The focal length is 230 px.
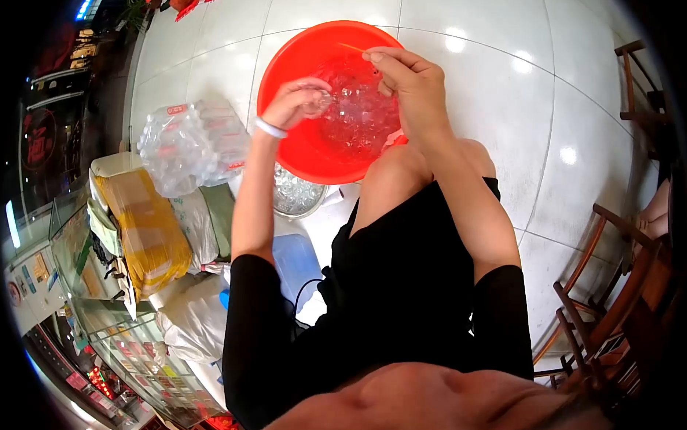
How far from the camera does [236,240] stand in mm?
332

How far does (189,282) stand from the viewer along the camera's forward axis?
0.812 metres

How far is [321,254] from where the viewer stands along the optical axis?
2.959 ft

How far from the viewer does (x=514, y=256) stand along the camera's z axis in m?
0.241

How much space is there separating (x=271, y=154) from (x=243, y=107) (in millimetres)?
718

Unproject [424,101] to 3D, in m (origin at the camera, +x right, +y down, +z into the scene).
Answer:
(0.077, -0.107, 0.183)

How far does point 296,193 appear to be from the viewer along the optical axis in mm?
795

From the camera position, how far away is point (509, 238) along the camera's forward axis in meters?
0.239

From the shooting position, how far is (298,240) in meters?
0.878

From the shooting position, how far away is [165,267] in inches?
23.32

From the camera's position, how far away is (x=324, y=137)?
2.029 ft

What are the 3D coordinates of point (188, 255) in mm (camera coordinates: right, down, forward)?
(-591, 153, 703)

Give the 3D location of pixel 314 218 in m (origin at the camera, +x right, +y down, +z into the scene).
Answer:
(-0.112, 0.013, 0.881)
